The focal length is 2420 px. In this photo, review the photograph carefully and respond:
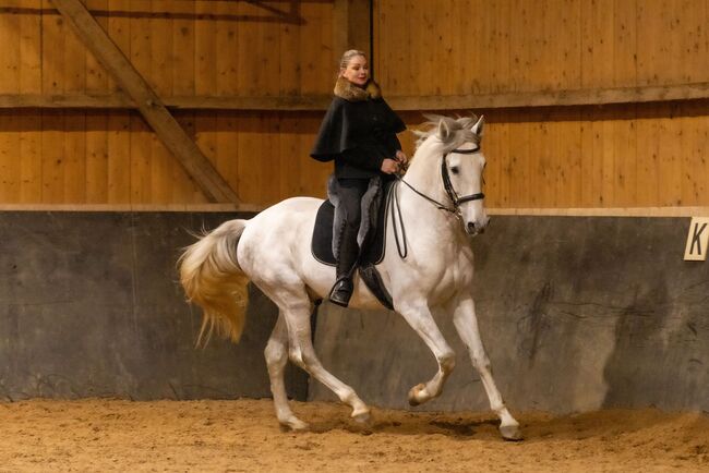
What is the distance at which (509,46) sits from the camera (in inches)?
889

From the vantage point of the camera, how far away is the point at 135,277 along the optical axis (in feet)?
64.7

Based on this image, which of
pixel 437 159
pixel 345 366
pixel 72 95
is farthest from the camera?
pixel 72 95

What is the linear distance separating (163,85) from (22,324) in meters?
4.53

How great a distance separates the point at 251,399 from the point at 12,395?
1.94m

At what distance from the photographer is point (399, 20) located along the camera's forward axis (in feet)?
77.3

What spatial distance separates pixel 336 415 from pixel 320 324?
2.06m

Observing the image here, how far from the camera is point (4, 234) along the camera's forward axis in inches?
770

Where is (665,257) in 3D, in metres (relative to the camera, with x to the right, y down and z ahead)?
(2.00, 0.14, 15.53)

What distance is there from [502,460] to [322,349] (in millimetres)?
6309

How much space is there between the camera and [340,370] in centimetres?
1918

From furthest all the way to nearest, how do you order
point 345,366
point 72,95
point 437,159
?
point 72,95
point 345,366
point 437,159

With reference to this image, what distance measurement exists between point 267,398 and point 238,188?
4367 millimetres

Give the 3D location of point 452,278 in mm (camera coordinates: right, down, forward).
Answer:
(608, 262, 15053)

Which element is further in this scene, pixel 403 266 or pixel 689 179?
pixel 689 179

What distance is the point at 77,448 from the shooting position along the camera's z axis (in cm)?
1477

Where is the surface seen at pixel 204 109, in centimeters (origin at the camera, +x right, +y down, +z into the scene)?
(-146, -123, 2348)

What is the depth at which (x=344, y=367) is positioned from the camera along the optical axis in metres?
19.1

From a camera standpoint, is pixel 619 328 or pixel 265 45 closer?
pixel 619 328

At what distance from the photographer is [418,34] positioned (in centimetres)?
2340

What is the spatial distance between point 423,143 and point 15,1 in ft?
27.2

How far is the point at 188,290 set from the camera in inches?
678
